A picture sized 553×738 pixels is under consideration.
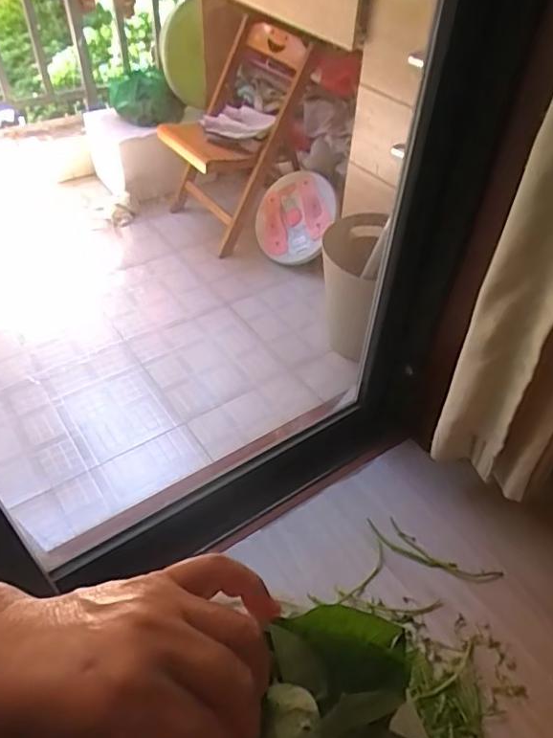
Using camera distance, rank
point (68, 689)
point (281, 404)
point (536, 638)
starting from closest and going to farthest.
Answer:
point (68, 689)
point (536, 638)
point (281, 404)

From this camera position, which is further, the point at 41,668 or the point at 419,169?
the point at 419,169

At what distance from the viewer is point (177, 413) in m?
1.229

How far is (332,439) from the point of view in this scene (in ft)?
3.421

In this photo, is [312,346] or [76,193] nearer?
[312,346]

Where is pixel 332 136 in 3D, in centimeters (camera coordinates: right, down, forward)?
(16.6, -68.8, 158.9)

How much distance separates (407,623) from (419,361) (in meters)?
0.455

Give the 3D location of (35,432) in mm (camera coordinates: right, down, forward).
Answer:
(-524, 138, 1174)

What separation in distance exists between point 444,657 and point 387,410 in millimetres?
433

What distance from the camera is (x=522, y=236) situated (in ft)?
2.260

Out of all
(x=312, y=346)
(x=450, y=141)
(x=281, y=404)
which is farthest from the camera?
(x=312, y=346)

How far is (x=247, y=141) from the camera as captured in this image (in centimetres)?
155.1

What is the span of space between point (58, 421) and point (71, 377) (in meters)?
0.132

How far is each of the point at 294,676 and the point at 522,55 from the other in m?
0.748

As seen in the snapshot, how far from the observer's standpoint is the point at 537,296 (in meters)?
0.695

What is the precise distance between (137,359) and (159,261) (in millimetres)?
377

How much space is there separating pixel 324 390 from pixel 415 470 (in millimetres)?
291

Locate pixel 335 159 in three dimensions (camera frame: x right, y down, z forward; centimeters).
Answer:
(17.7, -62.9, 161.1)

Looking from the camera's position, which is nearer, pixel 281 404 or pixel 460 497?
pixel 460 497

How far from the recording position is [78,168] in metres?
2.156

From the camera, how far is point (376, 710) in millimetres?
340

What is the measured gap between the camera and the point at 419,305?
95.4 cm

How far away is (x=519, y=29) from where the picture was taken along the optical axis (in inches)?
25.71
